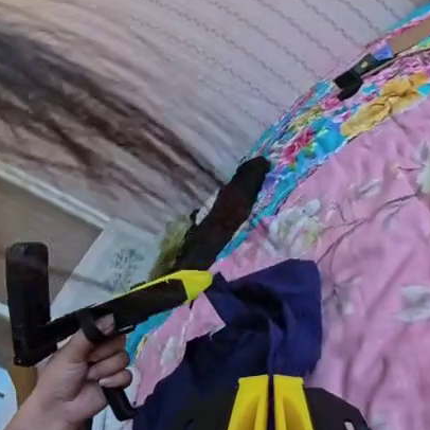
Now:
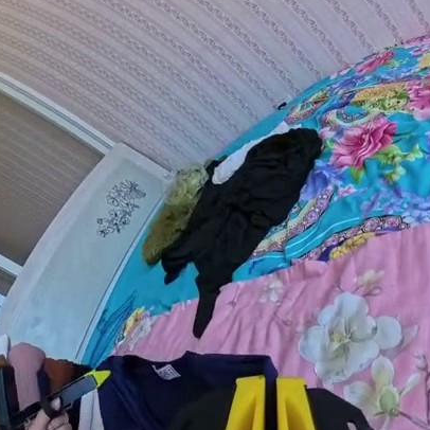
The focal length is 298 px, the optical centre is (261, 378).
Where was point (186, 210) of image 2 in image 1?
[178, 249]
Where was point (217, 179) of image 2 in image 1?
[199, 220]
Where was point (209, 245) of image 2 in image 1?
[194, 260]
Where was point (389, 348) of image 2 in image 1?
[313, 214]
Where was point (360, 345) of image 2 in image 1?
[296, 225]
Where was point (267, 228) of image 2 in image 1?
[236, 226]
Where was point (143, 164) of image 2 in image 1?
[136, 234]
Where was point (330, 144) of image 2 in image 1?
[275, 160]
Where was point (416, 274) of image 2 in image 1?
[326, 179]
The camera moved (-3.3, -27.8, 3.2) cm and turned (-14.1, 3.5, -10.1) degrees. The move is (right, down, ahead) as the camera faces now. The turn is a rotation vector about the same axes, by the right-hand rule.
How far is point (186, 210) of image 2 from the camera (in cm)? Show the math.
Match in image 1: (178, 249)
Lens distortion: too large to triangulate
Depth by eye ≈ 96.8 cm
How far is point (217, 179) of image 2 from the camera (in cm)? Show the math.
Match in image 1: (199, 220)
Lens distortion: too large to triangulate
Depth by eye ≈ 90.1 cm
